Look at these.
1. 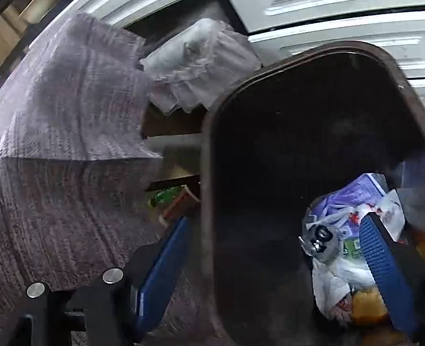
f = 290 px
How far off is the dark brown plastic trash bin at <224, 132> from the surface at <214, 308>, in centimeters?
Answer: 18.9 cm
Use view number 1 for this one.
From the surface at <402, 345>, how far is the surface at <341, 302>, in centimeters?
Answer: 25.5 cm
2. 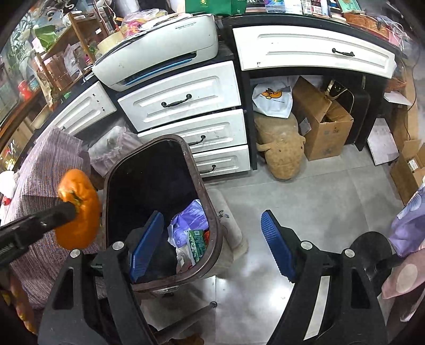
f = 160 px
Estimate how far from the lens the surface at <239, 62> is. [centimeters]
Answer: 42.1 cm
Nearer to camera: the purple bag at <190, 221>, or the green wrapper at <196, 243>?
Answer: the green wrapper
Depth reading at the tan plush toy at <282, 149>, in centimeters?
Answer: 67.1 cm
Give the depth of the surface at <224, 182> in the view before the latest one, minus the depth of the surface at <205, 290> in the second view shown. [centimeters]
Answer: -28.0 cm
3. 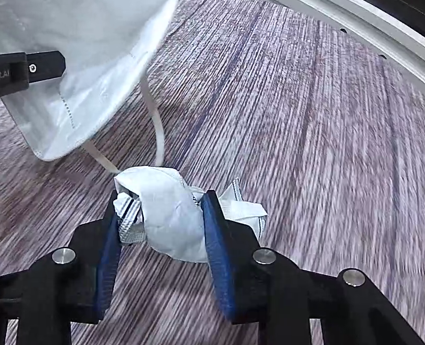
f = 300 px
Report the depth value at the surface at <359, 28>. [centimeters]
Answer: 44.2 cm
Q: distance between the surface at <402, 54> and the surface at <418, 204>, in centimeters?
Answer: 32.1 cm
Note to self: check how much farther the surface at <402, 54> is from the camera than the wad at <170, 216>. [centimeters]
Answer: 26.6 cm
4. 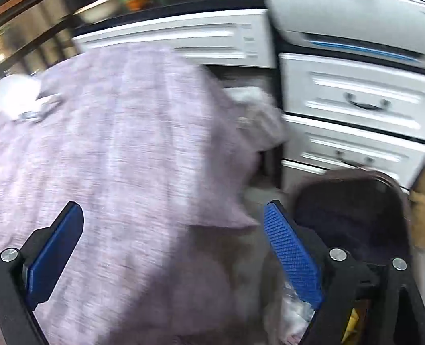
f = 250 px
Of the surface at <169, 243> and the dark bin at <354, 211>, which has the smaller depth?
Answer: the surface at <169, 243>
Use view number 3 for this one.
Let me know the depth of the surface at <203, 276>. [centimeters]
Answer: 17.1 cm
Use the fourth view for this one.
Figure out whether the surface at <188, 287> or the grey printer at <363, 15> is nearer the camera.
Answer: the surface at <188, 287>
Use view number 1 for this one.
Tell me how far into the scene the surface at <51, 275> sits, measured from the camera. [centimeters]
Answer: 19.1 cm
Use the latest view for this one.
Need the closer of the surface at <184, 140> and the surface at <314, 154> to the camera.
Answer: the surface at <184, 140>
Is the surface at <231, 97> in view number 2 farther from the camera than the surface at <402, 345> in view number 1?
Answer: yes
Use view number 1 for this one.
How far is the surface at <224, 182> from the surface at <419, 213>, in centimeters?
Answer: 22.5 cm
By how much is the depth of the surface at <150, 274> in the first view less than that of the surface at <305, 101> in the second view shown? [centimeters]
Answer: 59.2 cm
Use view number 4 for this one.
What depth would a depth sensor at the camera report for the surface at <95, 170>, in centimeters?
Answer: 24.0 cm
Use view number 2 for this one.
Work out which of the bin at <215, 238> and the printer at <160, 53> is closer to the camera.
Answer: the bin
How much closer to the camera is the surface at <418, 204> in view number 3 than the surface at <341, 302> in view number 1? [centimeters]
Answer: 16.2 cm
